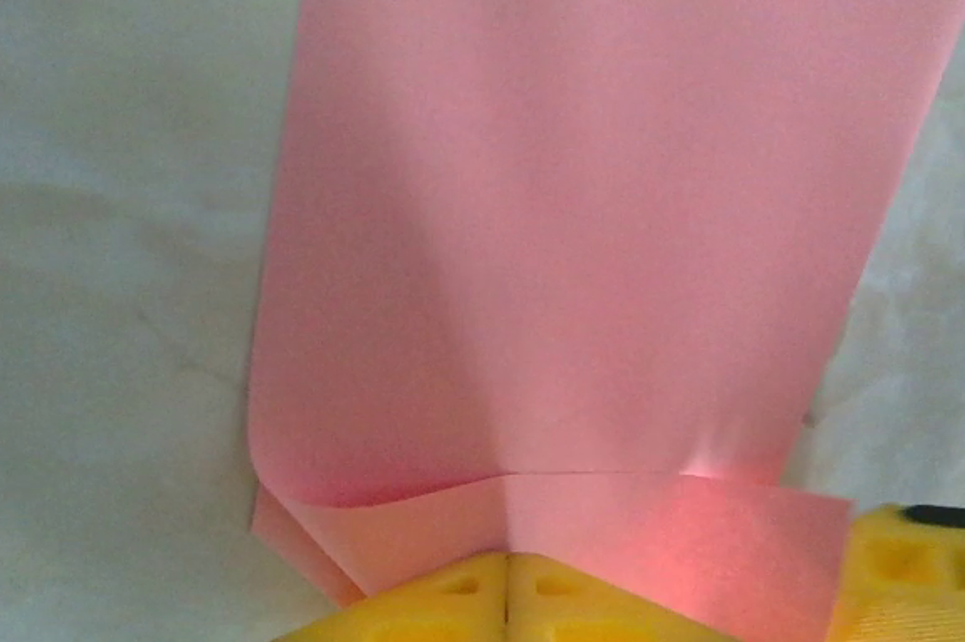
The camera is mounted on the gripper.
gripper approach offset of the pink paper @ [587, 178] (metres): 0.01
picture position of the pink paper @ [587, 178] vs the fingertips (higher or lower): higher
